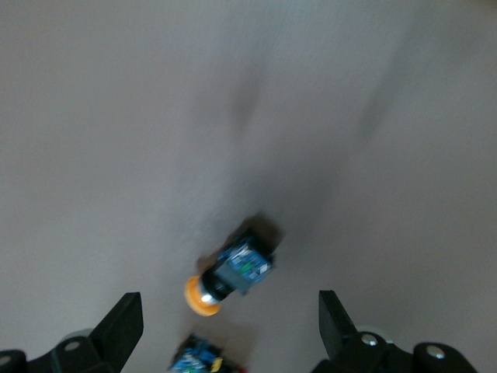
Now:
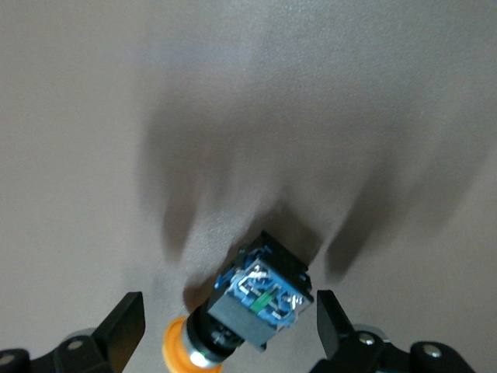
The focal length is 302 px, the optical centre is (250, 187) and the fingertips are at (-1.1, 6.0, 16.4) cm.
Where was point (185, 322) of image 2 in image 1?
[199, 278]
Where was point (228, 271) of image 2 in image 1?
[227, 249]
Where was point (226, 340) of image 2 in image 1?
[224, 288]
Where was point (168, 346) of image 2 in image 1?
[188, 291]
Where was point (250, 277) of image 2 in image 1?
[240, 254]
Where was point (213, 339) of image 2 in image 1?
[216, 288]
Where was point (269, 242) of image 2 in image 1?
[253, 234]
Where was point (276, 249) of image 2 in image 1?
[257, 238]
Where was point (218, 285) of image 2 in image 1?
[220, 258]
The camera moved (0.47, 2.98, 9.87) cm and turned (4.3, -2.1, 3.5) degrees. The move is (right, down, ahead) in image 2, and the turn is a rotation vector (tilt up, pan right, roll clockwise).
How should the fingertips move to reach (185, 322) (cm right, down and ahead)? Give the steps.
Same point in image 1: (199, 278)
Lens distortion: small
Without the rotation = (199, 278) rotated by (-4.3, 2.1, -3.5) degrees = (216, 305)
Shift in x = 216 − 185 = 31 px
Pixels from centre = 216 − 250 = -34 px
Depth = (focal length × move right − pixels from centre × move ahead) / shift = (302 × 0.47 − (-34) × 9.87) / 31 = (141.94 − (-335.58)) / 31 = 477.52 / 31 = 15.4 cm
Right of the camera = (x − centre x) × depth / focal length = (185 − 250) × 15.4 / 302 = -3.3 cm
Down from the camera = (y − centre y) × depth / focal length = (322 − 187) × 15.4 / 302 = 6.9 cm
From the fingertips = (right, down, depth) − fingertips = (-3.3, 6.9, 15.4) − (-1.1, 6.0, 16.4) = (-2.2, 0.9, -1.0) cm
Would the fingertips close on that exact spot? maybe
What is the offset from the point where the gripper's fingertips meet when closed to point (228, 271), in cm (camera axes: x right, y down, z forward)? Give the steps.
Same point in image 1: (227, 249)
Lens distortion: small
Without the rotation = (227, 249) rotated by (-4.3, 2.1, -3.5) degrees = (242, 274)
Shift in x = 242 − 228 = 14 px
Pixels from centre = 242 − 250 = -8 px
Depth = (focal length × move right − pixels from centre × move ahead) / shift = (302 × 0.47 − (-8) × 9.87) / 14 = (141.94 − (-78.96)) / 14 = 220.9 / 14 = 15.8 cm
Right of the camera = (x − centre x) × depth / focal length = (228 − 250) × 15.8 / 302 = -1.2 cm
Down from the camera = (y − centre y) × depth / focal length = (271 − 187) × 15.8 / 302 = 4.4 cm
From the fingertips = (right, down, depth) − fingertips = (-1.2, 4.4, 15.8) − (-1.1, 6.0, 16.4) = (-0.1, -1.6, -0.6) cm
Would the fingertips close on that exact spot? maybe
